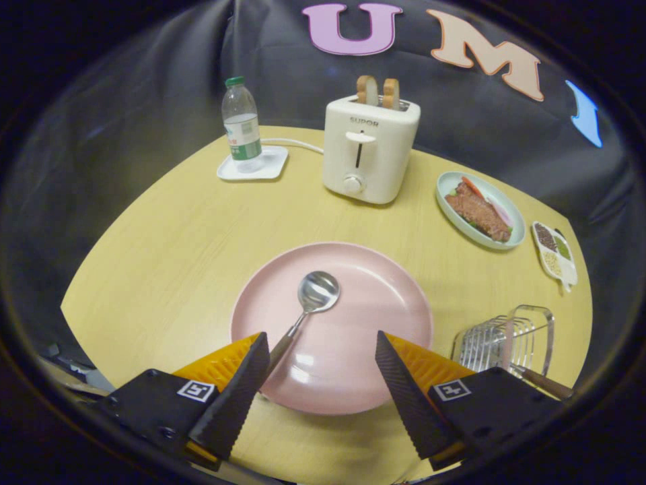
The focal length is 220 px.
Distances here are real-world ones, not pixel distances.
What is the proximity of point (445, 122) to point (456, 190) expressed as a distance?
30.3 cm

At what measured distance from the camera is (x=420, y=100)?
43.5 cm

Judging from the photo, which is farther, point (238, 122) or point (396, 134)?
point (238, 122)

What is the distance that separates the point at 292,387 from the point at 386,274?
0.181m

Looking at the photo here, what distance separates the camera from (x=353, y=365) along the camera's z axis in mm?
192

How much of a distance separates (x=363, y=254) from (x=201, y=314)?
22.0cm

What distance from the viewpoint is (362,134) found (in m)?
0.249

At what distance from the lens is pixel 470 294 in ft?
0.806

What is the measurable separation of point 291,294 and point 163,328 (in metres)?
0.190

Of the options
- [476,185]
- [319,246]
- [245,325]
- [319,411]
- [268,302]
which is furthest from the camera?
[476,185]

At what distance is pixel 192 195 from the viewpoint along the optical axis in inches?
14.70

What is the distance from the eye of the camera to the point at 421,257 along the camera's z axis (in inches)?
11.22

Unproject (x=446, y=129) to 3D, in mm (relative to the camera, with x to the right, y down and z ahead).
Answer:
(346, -373, 474)

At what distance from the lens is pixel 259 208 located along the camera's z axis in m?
0.344

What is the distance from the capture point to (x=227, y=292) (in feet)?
0.823

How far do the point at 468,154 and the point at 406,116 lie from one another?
0.435 m

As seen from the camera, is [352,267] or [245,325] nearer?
[245,325]

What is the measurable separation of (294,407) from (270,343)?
83 millimetres

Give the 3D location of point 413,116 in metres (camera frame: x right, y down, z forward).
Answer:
(0.120, -0.198, 0.233)

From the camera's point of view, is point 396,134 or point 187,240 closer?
point 396,134

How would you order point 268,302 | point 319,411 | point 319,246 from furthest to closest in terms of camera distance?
point 319,246, point 268,302, point 319,411

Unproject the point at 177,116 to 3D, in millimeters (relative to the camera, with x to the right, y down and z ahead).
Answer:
(-518, -518, 518)

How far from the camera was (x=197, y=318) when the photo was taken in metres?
0.226
